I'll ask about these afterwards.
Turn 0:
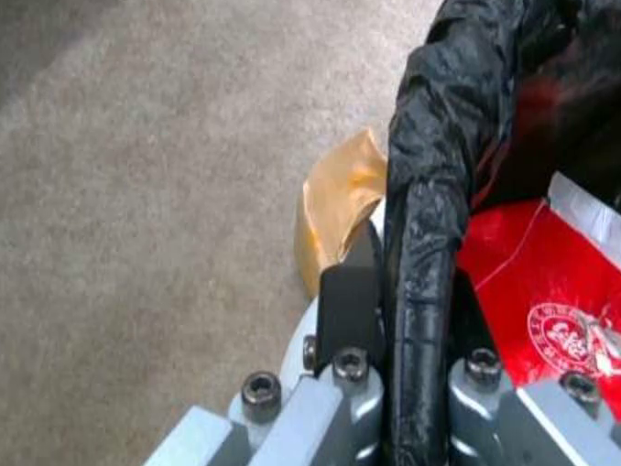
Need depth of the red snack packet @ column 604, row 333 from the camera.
19.6 centimeters
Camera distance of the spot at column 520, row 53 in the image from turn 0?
15.0 centimeters
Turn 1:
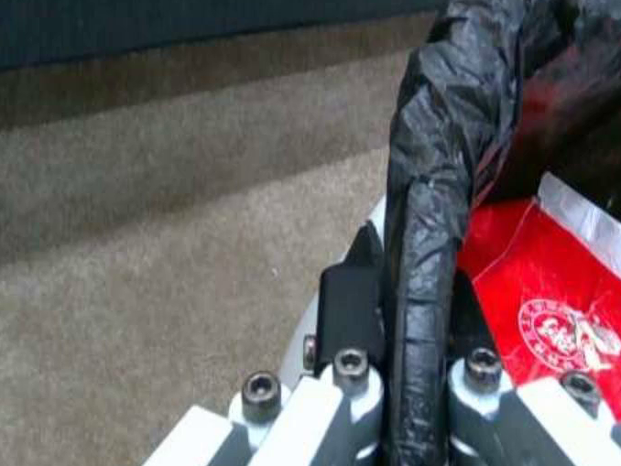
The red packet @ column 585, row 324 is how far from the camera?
19.1 centimeters
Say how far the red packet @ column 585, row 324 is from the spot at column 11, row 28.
34.7 centimeters
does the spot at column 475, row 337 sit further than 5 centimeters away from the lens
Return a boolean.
true
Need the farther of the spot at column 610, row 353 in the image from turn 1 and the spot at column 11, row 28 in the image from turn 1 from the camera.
the spot at column 11, row 28 in the image from turn 1
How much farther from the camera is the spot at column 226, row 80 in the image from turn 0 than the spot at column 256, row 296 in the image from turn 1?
15.6 centimeters
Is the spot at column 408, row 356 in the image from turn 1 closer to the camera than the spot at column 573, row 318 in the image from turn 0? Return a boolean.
true
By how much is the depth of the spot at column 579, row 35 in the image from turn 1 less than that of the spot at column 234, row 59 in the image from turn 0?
50.4 centimeters
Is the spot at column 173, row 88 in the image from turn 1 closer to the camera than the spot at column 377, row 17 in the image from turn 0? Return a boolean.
true
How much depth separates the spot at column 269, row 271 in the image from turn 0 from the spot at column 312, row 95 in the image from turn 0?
12.6 centimeters
